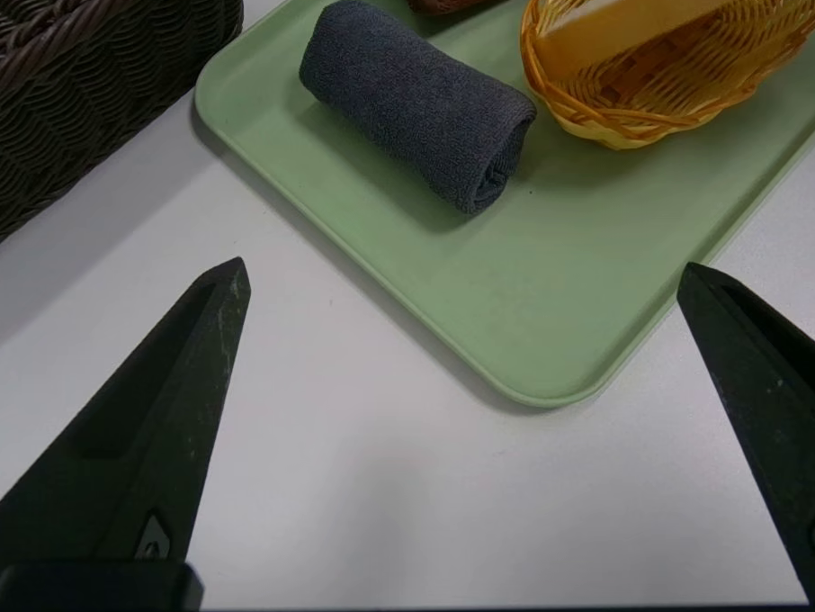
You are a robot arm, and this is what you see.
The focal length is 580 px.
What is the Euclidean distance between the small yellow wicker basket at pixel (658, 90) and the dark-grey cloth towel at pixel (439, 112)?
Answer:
About 12.1 centimeters.
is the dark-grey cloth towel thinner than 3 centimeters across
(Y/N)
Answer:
N.
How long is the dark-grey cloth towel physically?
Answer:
About 11.7 centimeters.
